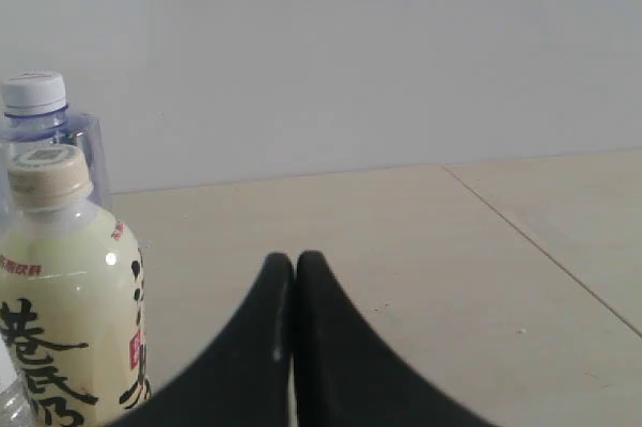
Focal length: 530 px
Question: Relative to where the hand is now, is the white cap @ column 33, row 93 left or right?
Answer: Confirmed: left.

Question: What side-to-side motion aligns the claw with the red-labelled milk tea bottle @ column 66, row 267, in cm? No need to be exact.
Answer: About 9 centimetres to the left.

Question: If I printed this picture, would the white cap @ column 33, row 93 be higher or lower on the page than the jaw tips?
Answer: The white cap @ column 33, row 93 is higher in the picture.

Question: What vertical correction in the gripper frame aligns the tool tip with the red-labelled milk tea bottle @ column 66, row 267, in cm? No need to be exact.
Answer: It's 5 centimetres down.

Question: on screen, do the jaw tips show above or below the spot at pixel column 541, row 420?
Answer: The jaw tips appear above the spot at pixel column 541, row 420 in the photo.

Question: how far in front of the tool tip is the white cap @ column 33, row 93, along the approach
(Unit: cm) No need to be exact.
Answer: About 18 centimetres.

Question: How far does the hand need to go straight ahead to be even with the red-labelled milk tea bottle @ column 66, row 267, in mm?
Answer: Roughly 83 millimetres ahead of the tips.

